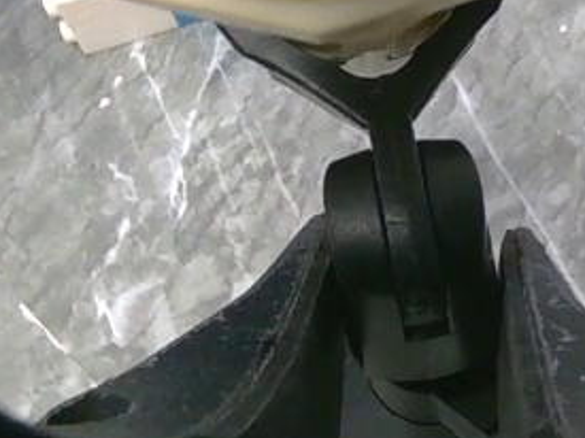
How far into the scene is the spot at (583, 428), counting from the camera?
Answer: approximately 7.0 cm
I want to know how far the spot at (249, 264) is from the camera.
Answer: approximately 32.6 cm
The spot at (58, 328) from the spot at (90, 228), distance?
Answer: approximately 3.7 cm
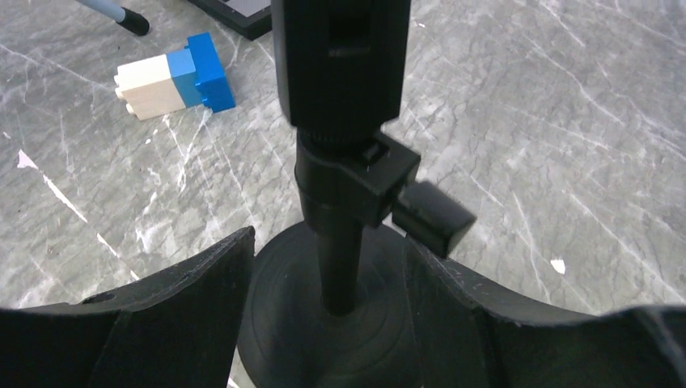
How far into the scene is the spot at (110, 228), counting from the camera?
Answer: approximately 23.1 cm
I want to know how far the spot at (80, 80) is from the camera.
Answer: approximately 31.4 cm
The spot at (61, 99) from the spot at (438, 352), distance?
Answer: approximately 36.4 cm
